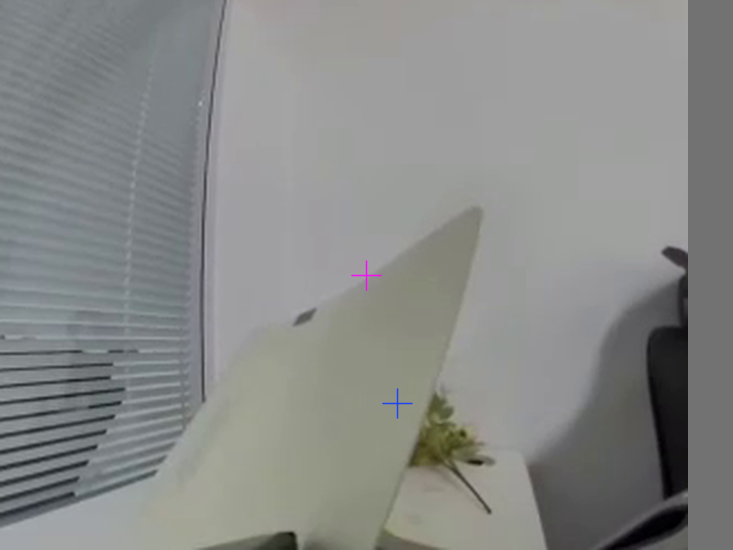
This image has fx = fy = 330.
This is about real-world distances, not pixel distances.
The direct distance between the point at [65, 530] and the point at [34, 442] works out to 0.143 m.
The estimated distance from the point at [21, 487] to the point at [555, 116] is 1.215 m.
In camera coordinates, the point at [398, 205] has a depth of 0.821 m.
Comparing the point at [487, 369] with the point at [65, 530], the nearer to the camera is the point at [65, 530].
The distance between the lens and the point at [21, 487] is 0.266 m.
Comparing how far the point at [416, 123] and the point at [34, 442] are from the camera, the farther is the point at [416, 123].
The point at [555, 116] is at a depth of 0.723 m.
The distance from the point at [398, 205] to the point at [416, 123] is 0.221 m.
